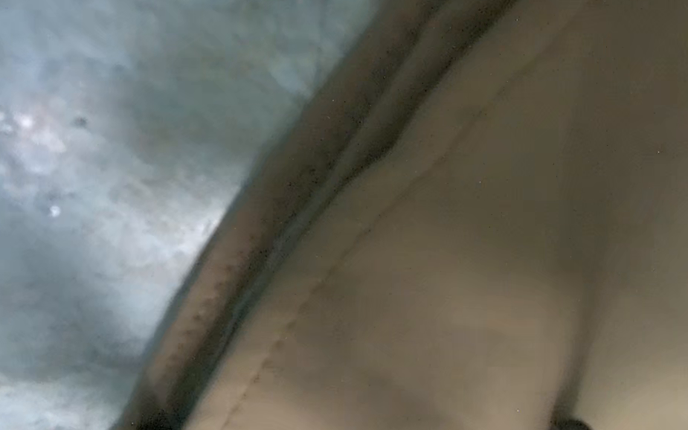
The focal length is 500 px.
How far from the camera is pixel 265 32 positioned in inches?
2.33

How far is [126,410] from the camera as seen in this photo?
95mm

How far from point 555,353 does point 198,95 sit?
0.074 metres

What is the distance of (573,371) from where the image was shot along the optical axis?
9.6 centimetres

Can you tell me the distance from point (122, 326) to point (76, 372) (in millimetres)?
13

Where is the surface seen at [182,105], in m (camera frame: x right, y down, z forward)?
(-0.021, -0.013, 0.064)

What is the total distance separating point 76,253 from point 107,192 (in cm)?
1.2

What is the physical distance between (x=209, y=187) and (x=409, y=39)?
33 mm

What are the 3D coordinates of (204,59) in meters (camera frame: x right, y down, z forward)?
(-0.017, -0.018, 0.060)

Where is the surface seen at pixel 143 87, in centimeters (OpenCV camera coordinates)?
(-2.5, -1.5, 6.2)

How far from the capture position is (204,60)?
0.199 ft

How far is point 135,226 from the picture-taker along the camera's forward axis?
0.074 metres

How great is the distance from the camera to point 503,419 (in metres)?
0.100

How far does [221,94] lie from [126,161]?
0.63 inches

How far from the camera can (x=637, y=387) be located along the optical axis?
4.01 inches

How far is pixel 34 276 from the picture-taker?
0.254ft

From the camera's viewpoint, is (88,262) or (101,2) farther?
(88,262)

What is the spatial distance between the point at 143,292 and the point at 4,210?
0.022 metres

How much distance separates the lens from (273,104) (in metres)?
0.065
